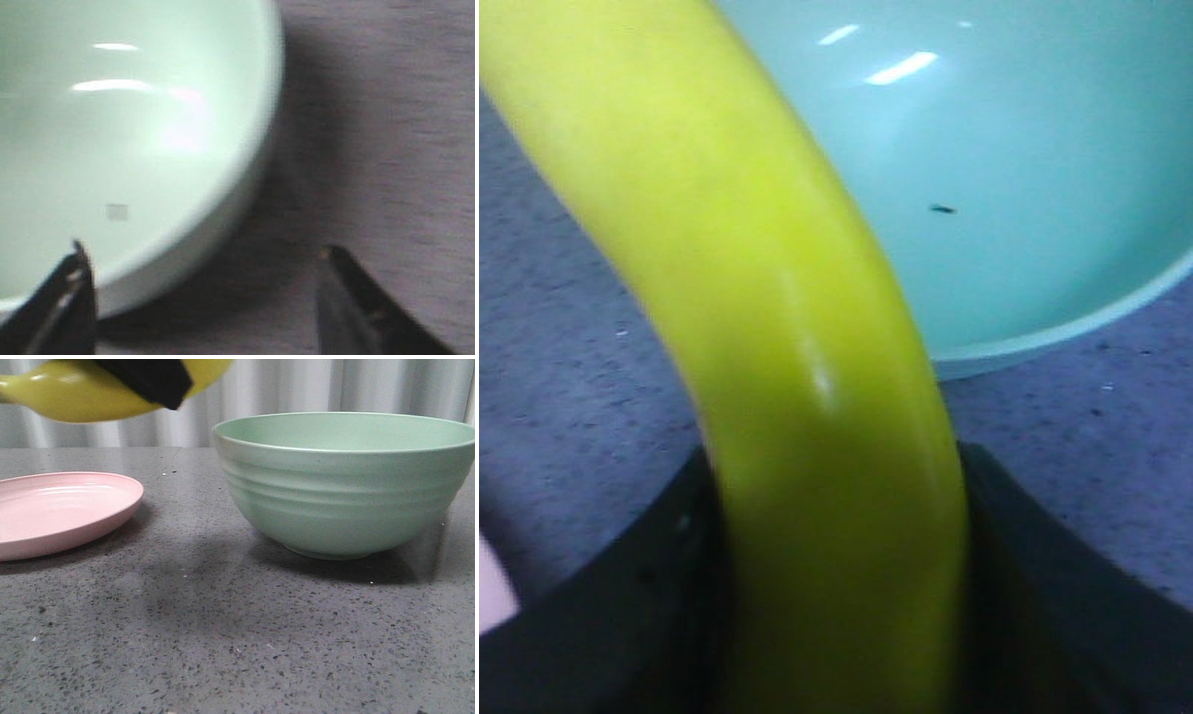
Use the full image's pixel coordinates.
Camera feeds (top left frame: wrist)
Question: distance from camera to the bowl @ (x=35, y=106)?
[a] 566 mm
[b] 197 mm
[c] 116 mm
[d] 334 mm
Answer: [d]

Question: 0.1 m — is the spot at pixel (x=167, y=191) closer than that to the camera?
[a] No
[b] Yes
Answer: [a]

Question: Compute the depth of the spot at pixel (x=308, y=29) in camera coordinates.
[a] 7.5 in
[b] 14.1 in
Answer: [b]

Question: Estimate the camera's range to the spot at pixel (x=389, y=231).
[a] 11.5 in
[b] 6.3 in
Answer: [a]

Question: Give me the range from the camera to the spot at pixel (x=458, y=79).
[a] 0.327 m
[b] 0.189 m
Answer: [a]

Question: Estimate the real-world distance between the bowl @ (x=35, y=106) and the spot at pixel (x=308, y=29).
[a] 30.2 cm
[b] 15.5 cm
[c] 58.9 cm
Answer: [b]

